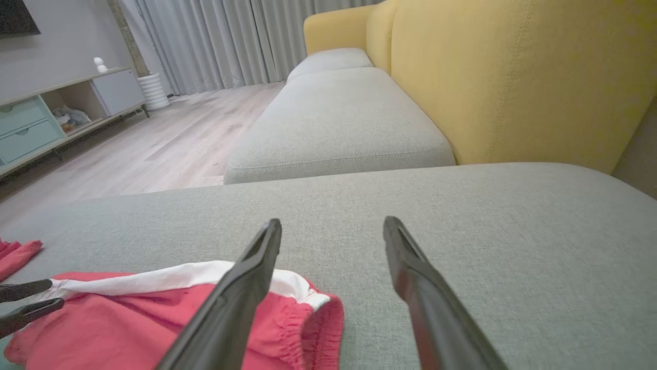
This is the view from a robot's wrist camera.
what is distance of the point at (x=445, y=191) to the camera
34.3cm
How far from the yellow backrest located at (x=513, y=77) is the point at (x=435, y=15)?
41.3cm
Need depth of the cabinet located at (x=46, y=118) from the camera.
166.2cm
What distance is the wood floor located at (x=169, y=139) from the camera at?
193.5cm
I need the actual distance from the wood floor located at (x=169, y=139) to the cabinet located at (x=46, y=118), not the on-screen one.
79.8cm
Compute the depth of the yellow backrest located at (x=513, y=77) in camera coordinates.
42.4cm
